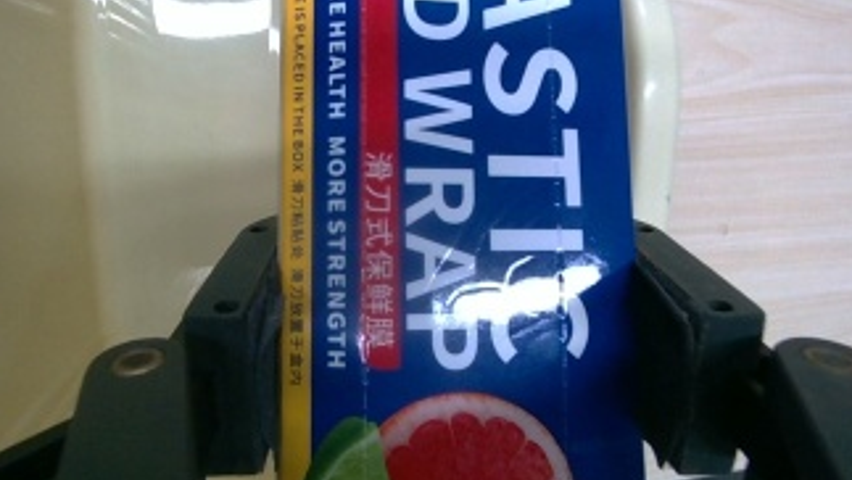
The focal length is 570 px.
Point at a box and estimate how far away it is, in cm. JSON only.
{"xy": [455, 238], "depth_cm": 8.4}
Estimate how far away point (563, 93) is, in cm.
8.9
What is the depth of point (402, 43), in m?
0.087
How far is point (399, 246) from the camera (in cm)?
8.3
